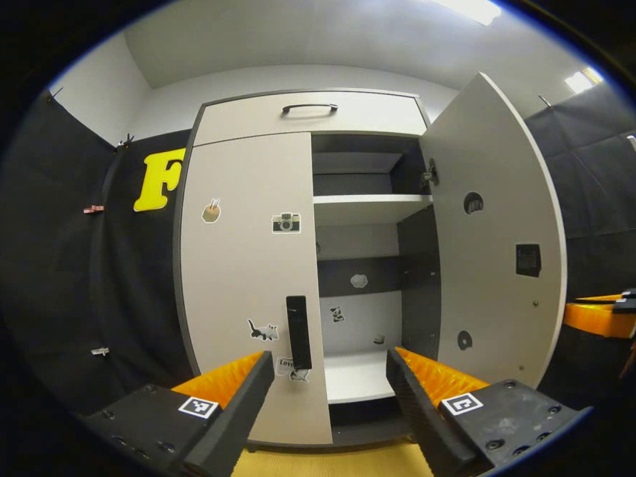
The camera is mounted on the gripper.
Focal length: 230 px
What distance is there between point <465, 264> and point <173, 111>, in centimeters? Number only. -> 158.2
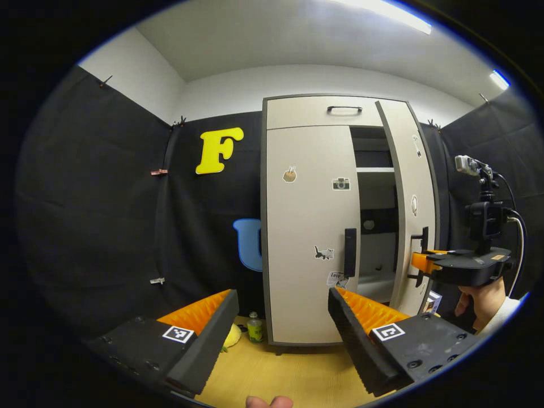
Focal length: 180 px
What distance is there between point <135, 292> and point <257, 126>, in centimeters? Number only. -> 125.8
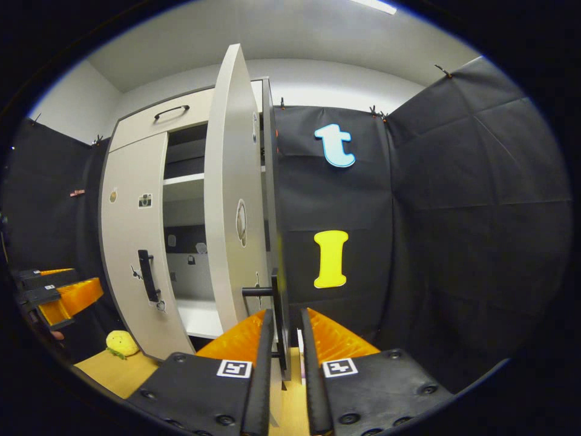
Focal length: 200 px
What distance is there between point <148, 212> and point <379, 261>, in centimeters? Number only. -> 102.1
